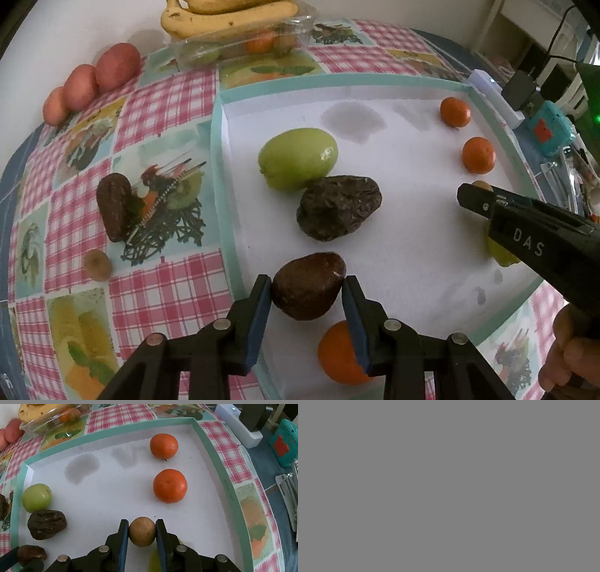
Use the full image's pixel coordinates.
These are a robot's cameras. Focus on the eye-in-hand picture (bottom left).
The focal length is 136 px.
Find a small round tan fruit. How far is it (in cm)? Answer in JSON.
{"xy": [142, 531], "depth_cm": 10.4}
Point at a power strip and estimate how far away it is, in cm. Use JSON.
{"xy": [238, 427], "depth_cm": 18.4}
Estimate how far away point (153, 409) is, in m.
0.232
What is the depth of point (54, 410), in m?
0.196
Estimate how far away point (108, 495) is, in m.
0.158
